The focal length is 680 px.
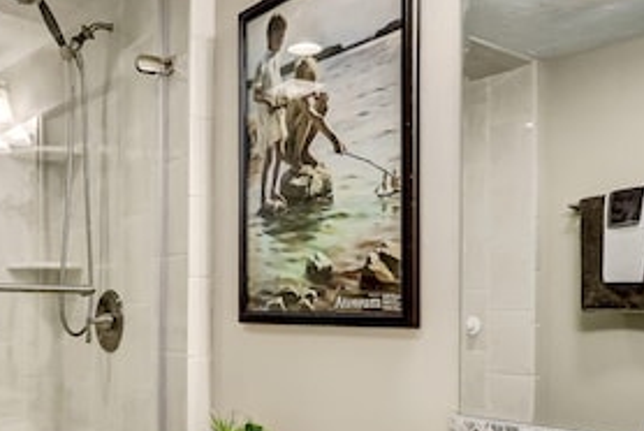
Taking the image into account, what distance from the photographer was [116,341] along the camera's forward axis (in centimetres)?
185

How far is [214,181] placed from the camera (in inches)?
75.9

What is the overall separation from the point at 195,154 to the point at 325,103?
51 cm

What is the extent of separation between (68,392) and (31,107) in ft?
2.50

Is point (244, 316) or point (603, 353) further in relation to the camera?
point (244, 316)

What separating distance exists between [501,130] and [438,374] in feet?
1.50

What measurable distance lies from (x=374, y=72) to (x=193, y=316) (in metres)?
0.82

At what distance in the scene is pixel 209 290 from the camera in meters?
1.90

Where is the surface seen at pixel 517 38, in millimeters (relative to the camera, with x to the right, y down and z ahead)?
(331, -295, 1278)

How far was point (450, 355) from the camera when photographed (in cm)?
129

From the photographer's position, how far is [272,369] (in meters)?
1.66

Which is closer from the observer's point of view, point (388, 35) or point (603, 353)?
point (603, 353)

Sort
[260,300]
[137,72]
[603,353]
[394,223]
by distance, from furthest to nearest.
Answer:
1. [137,72]
2. [260,300]
3. [394,223]
4. [603,353]

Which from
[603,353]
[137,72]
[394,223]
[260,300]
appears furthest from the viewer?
[137,72]

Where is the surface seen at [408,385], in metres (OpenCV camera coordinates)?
(0.17, 0.34, 1.35)

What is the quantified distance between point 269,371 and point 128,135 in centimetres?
79

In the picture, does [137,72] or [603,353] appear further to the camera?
[137,72]

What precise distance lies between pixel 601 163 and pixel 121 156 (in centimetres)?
127

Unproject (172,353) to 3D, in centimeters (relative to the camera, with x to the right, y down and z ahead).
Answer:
(-43, 39, 187)

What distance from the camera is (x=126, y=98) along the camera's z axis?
1956mm

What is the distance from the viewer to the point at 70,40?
188 cm

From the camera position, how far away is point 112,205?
6.19 ft

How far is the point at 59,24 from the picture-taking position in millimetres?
1861
